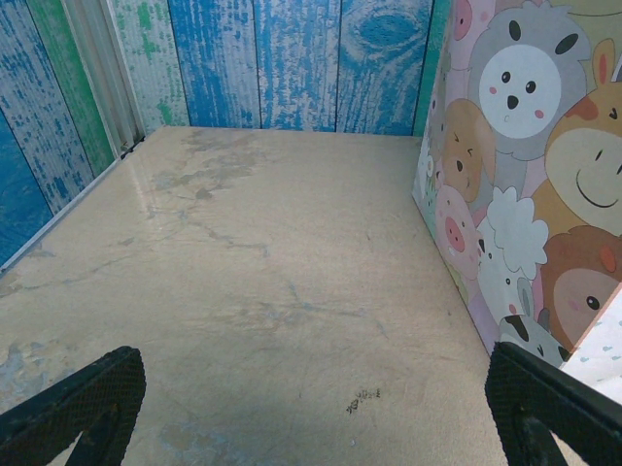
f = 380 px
- Relative to the camera, is pixel (x=397, y=403) nearer than pixel (x=377, y=305)? True or false?
= True
- How much depth separates pixel (x=226, y=260) from pixel (x=404, y=74)? (in centimetres) Just the number.
= 15.0
- How far are pixel (x=404, y=74) and pixel (x=377, y=305) from each other? (in centimetres) Just the number.
= 30.1
